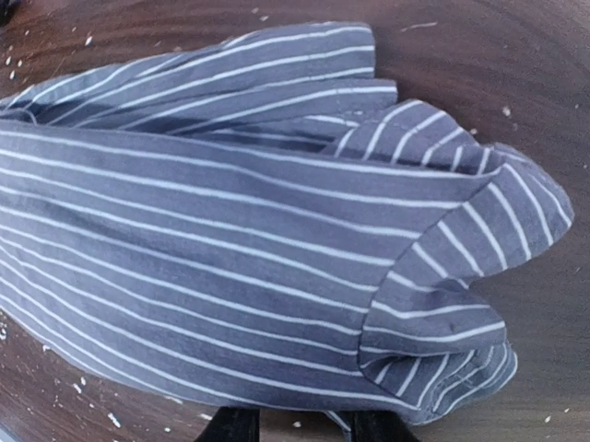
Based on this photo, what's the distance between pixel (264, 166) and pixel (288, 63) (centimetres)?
3.1
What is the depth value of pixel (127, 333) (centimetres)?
8.3
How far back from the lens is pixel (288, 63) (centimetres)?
8.1
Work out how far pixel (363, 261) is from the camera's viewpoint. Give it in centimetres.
8.0
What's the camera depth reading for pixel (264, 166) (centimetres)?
8.0
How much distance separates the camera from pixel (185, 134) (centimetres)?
8.9
